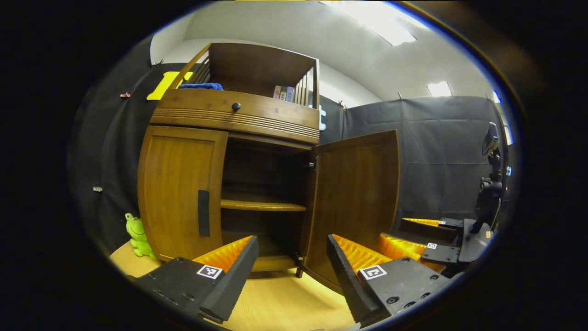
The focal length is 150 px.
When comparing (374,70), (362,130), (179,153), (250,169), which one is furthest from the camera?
(374,70)

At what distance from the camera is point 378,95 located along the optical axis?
85.08 inches

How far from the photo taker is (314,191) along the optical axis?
45.9 cm

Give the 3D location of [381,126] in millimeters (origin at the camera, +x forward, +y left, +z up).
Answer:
(1118, -824, 438)

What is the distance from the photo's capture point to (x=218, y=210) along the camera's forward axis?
1.220 ft

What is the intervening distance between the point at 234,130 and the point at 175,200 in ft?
0.989

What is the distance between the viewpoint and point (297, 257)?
1.582ft

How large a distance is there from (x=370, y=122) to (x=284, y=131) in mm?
1148

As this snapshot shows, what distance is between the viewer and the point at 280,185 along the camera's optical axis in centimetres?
82.2

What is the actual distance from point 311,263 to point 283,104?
645 millimetres

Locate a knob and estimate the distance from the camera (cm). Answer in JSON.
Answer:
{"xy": [236, 106], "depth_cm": 38.8}

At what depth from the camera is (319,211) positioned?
43.1cm

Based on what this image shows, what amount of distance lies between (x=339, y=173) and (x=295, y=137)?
7.58 inches

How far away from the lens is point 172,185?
32.0cm

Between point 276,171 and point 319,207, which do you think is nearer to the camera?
point 319,207

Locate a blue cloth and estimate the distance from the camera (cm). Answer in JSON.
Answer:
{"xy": [200, 86], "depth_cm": 39.4}

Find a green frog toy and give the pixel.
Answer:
(138, 232)

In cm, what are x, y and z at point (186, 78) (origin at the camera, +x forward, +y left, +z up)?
(42.9, 49.6, 47.7)

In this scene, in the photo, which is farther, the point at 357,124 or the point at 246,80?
the point at 357,124

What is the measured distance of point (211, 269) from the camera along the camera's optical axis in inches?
2.42
